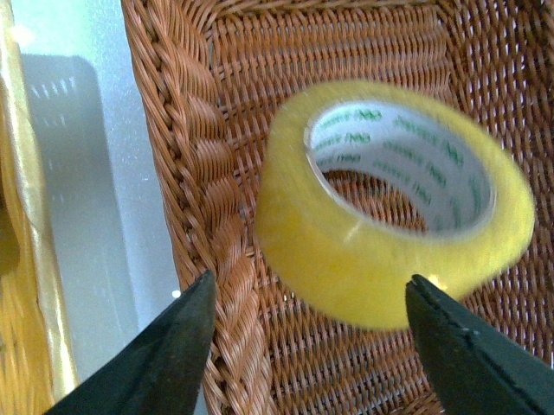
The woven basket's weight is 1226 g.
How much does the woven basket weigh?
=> The woven basket weighs 1226 g.
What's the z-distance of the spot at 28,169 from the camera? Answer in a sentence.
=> I'd say 123mm.
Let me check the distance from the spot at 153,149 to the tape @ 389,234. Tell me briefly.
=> Roughly 95mm.
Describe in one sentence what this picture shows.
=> A roll of yellowish clear tape sits in a brown woven basket, with two dark gripper fingers at the bottom edge and part of a yellow object at the left.
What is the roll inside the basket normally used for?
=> It is normally used for sealing boxes and packages.
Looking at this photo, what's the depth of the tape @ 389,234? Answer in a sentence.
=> I'd say 120mm.
